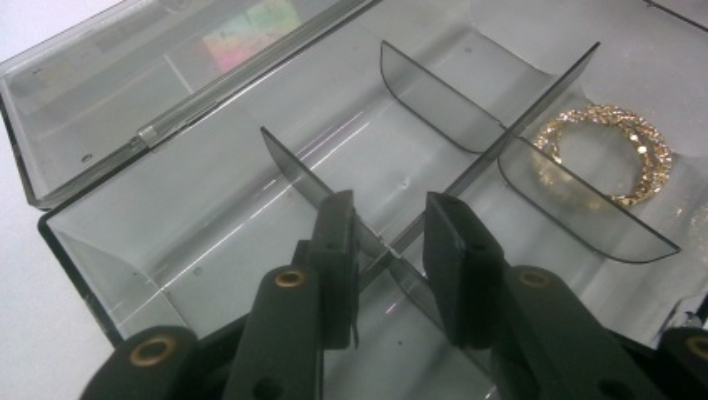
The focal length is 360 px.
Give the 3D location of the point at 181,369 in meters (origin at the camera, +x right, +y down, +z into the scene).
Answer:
(-0.025, 0.025, 0.052)

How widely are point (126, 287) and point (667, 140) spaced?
215 mm

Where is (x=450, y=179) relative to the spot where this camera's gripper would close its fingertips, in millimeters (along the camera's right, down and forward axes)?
(27, -14, 26)

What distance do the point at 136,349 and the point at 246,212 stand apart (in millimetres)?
80

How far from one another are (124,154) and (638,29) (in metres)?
0.229

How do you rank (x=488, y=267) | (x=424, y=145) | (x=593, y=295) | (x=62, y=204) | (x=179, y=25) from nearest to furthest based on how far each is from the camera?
(x=488, y=267) → (x=62, y=204) → (x=593, y=295) → (x=424, y=145) → (x=179, y=25)

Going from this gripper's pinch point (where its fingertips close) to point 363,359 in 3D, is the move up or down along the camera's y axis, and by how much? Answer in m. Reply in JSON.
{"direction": "down", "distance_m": 0.042}

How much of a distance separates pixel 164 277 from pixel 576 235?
14.5 centimetres

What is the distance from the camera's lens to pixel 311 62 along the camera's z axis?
164 millimetres

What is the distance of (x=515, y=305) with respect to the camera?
0.060 meters

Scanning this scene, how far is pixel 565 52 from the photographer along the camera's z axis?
170 millimetres

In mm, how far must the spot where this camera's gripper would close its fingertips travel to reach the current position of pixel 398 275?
18

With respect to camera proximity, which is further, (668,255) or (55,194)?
(668,255)

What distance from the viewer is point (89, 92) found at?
158 mm

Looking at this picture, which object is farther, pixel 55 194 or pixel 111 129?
pixel 111 129

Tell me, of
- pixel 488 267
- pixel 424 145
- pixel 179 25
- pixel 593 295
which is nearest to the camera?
pixel 488 267

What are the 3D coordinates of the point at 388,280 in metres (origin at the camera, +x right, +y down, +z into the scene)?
(0.012, 0.027, 0.120)

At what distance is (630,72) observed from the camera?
164mm

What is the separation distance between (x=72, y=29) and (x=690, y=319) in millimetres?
282

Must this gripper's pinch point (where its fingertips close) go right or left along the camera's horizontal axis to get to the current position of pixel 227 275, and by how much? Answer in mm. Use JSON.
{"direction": "left", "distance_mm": 53}

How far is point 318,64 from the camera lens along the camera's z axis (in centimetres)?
16.3

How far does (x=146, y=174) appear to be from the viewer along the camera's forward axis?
0.141 metres

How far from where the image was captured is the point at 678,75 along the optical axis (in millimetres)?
164

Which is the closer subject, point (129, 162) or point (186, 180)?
point (129, 162)

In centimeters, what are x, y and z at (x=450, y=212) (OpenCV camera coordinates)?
(2.3, 0.3, 8.4)

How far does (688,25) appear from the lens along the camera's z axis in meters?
0.178
